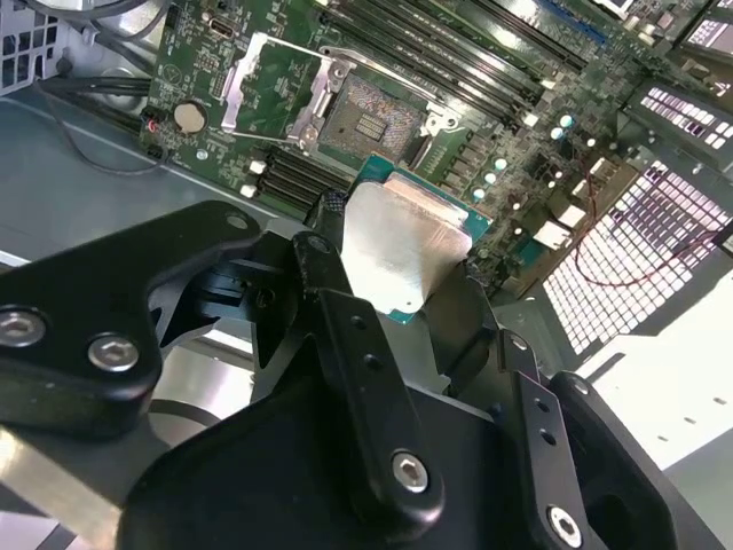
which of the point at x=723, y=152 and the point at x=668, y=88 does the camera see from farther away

The point at x=668, y=88

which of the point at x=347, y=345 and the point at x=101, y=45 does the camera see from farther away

The point at x=101, y=45

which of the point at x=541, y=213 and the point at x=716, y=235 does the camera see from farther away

The point at x=541, y=213

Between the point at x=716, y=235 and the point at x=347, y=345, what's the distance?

9.2in

